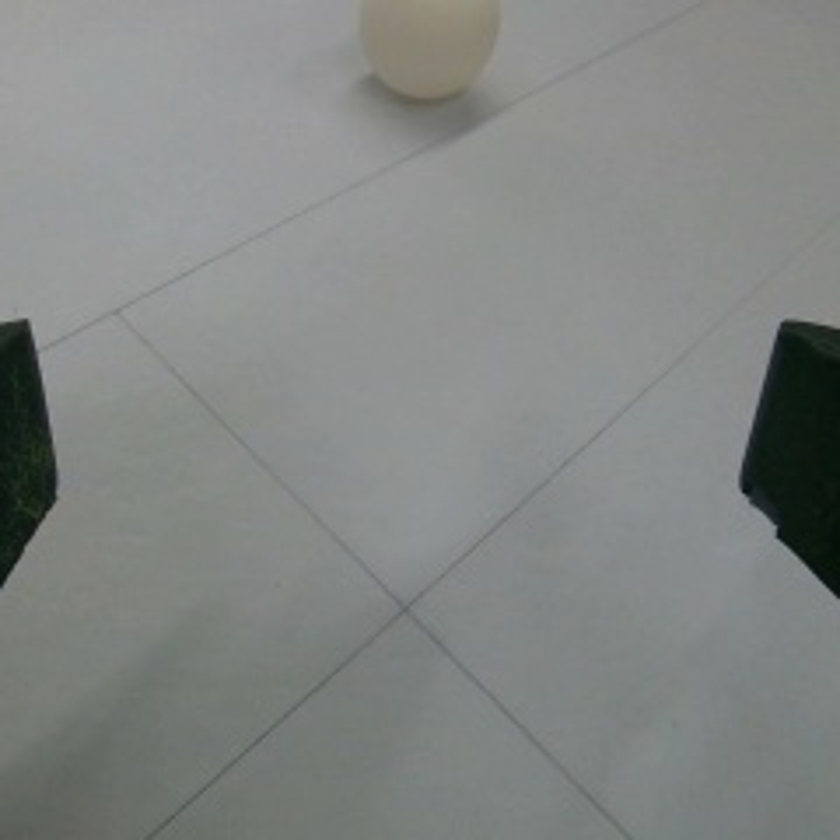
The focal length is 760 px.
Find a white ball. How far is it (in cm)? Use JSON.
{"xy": [425, 36], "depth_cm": 20.4}
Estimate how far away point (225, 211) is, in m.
0.192
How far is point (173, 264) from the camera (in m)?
0.180
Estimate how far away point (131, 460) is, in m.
0.148
